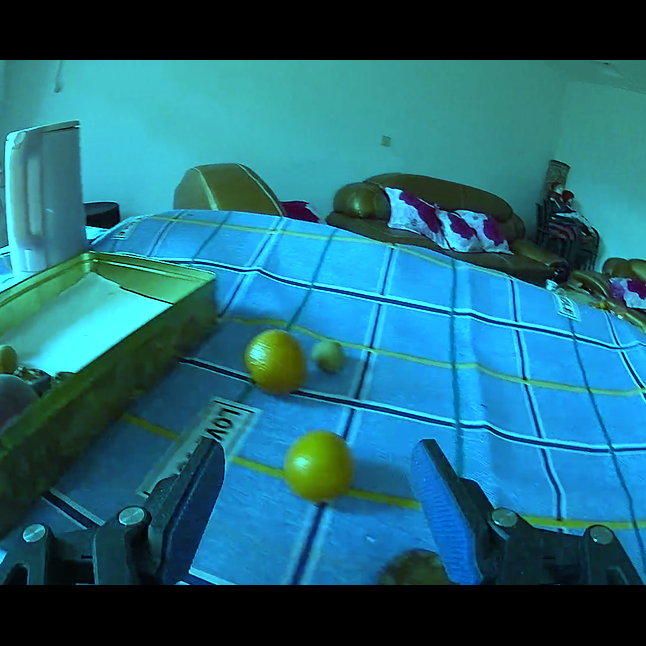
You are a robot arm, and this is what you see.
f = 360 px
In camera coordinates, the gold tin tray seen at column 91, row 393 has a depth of 0.6 feet.
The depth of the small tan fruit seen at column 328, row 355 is 0.9 feet.
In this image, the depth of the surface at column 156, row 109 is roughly 6.3 feet.
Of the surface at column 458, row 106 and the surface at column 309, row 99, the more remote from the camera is the surface at column 458, row 106.
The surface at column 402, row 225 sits 7.7 feet from the camera.
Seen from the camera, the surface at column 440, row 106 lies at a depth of 8.7 feet.
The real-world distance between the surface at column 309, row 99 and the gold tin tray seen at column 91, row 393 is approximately 8.9 feet.
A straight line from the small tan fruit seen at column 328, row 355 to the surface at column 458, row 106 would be 11.2 feet long.
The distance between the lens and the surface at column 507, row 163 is 10.5 feet.
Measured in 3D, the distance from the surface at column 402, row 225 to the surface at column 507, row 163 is 6.5 feet.
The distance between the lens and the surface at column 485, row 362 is 1.0 feet.
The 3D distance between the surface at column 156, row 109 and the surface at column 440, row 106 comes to 7.6 feet.
